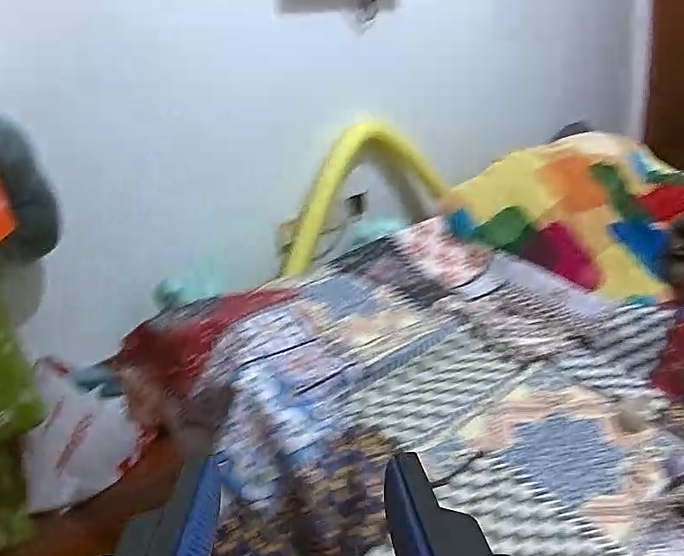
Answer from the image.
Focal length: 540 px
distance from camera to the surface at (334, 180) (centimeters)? 146.6 cm
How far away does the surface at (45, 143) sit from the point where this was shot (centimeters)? 102.4 cm
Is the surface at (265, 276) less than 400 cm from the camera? yes
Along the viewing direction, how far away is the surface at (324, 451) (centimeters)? 51.2 cm
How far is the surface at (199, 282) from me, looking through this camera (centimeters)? 111.5 cm
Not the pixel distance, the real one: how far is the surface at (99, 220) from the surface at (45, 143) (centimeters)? 23.5 cm
